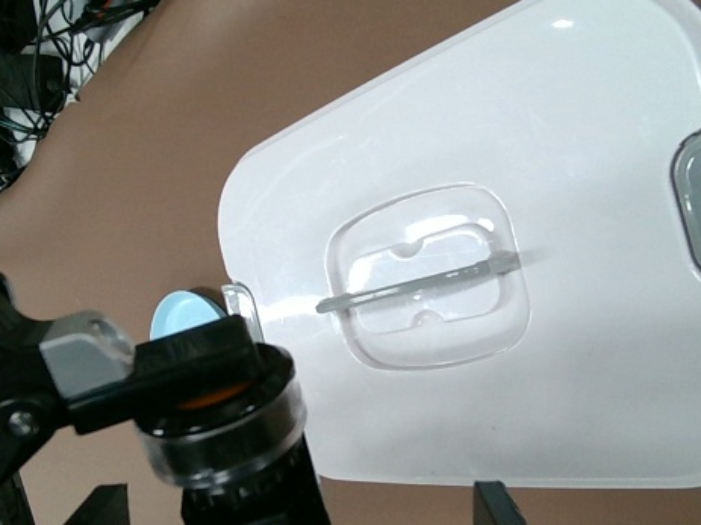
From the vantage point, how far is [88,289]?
894 mm

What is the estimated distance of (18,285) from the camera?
3.468 ft

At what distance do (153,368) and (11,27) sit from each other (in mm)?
956

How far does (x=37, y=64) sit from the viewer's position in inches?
34.05

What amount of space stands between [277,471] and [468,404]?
0.521ft

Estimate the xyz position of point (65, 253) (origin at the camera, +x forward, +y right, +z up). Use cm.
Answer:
(92.5, -45.5, 1.4)

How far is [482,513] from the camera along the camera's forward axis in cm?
13.6

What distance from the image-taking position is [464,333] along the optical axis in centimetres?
32.9

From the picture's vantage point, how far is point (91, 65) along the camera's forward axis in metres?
0.811

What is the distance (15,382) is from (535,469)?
0.257 metres

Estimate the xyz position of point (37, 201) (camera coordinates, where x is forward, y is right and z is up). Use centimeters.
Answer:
(96.7, -52.4, 10.1)

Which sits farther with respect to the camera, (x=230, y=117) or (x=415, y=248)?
(x=230, y=117)

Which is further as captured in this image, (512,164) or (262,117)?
(262,117)

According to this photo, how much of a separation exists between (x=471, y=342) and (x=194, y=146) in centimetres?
47.4

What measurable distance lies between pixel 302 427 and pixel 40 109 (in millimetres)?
863

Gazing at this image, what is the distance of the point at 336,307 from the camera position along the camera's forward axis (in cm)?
37.2

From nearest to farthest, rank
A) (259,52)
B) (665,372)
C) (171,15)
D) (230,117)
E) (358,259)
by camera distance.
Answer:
(665,372) → (358,259) → (259,52) → (230,117) → (171,15)

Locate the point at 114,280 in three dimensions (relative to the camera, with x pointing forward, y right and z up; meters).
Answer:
(0.840, -0.342, -0.027)

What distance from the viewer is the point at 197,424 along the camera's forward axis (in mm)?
197

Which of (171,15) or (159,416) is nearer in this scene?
(159,416)

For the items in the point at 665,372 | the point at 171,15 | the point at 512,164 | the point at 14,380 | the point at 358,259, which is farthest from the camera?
the point at 171,15

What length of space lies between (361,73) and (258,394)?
390mm

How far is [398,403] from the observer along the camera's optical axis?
1.199 feet
